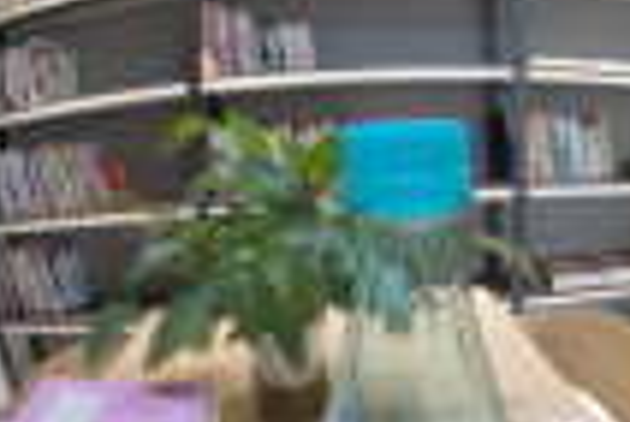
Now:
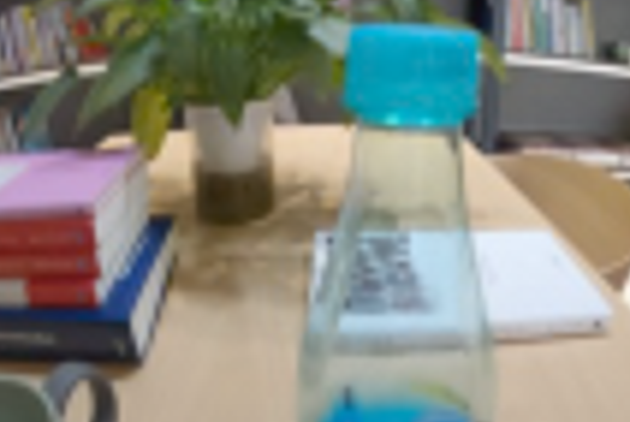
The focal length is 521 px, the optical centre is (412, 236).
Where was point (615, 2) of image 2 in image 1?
[629, 117]
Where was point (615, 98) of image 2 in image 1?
out of view
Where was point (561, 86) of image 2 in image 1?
[584, 207]
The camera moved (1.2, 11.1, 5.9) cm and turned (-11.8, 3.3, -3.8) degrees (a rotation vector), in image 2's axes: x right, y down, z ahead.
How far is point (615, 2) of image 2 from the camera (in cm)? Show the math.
Same point in image 1: (629, 117)
Lens distortion: too large to triangulate
Depth ≈ 193.9 cm
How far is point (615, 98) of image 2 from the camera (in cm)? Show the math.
Same point in image 1: out of view, so can't triangulate
Depth ≈ 213.5 cm
